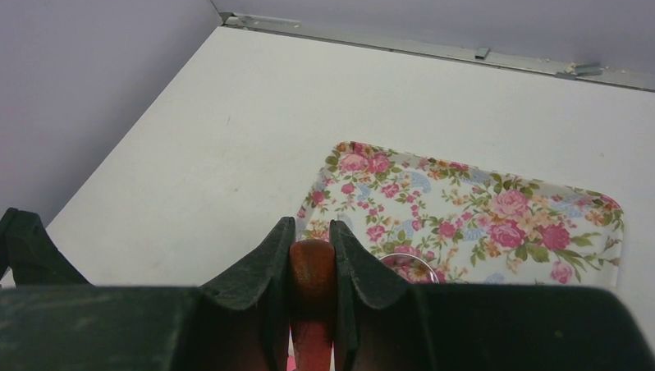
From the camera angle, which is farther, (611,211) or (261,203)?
(261,203)

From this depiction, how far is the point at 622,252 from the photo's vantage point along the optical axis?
0.312m

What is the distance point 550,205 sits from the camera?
34.8 centimetres

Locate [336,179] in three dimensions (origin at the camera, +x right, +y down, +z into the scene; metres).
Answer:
(0.011, -0.008, 0.435)

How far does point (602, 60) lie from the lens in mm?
421

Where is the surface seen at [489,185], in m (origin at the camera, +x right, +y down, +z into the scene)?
(0.169, 0.000, 0.374)

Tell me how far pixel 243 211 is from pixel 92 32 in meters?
0.407

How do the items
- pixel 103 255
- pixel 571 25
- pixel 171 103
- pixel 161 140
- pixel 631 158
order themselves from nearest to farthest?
pixel 631 158 → pixel 571 25 → pixel 103 255 → pixel 161 140 → pixel 171 103

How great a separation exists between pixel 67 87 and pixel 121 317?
0.684 m

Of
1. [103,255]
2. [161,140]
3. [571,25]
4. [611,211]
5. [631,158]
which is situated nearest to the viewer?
[611,211]

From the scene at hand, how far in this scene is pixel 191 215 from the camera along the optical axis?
47.6cm

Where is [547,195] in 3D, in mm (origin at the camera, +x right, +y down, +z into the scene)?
(215, 10, 351)

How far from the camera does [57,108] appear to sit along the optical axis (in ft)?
1.825

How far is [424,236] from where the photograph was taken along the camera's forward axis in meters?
0.366

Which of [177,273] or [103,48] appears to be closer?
[177,273]

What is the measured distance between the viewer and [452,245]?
0.354m

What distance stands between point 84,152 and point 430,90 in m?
0.584

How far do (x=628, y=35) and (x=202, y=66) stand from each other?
61.6 cm

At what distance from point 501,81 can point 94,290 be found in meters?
0.491

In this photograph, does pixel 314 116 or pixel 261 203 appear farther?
pixel 314 116

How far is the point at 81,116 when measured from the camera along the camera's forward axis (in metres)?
0.589

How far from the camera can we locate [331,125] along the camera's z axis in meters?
0.484

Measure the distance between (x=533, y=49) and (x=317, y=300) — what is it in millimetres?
489
